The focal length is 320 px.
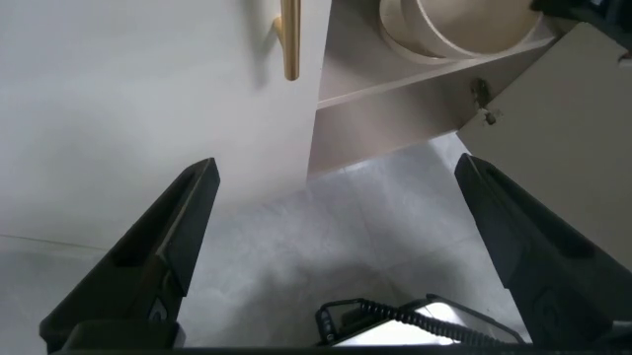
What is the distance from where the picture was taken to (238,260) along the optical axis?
0.740 meters

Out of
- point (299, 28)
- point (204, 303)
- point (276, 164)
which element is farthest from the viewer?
point (204, 303)

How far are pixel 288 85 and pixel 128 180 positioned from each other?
0.701ft

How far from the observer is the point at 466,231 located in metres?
0.831

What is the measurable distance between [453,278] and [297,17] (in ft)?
2.557

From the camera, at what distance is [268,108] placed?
1.065ft

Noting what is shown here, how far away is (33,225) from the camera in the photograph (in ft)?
1.231

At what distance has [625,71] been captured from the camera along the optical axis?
42.7 centimetres

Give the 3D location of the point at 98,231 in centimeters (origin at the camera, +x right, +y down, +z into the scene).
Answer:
(-32.1, 7.3, 47.6)

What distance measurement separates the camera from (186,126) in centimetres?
30.0

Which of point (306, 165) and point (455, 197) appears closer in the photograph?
point (306, 165)

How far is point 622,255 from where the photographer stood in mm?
535

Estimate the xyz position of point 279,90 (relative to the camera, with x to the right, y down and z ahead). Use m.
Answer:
(-0.033, -0.086, 0.302)

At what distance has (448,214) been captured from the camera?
2.751ft

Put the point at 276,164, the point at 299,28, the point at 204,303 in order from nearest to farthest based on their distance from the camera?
the point at 299,28 → the point at 276,164 → the point at 204,303

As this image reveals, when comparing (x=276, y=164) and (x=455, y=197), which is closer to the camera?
(x=276, y=164)

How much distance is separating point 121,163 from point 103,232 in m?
0.236

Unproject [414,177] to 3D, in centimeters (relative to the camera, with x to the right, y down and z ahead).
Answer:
(26.2, -1.3, 85.2)

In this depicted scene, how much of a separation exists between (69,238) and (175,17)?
42.2cm

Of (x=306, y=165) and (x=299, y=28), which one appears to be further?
(x=306, y=165)

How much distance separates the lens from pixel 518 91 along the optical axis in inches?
23.06

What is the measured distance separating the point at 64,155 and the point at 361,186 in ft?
2.125

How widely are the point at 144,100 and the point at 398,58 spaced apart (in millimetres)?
338
